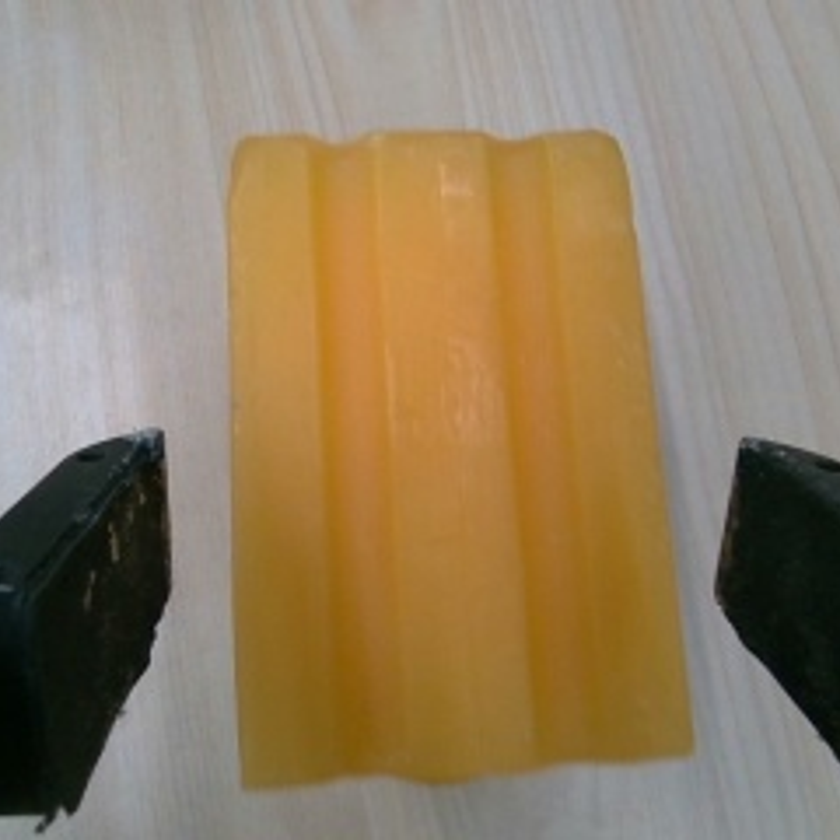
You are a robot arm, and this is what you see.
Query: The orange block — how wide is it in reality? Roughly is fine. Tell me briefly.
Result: Edge to edge, the orange block spans 71 millimetres.
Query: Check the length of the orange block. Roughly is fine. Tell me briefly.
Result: The object referred to as the orange block is roughly 108 millimetres long.
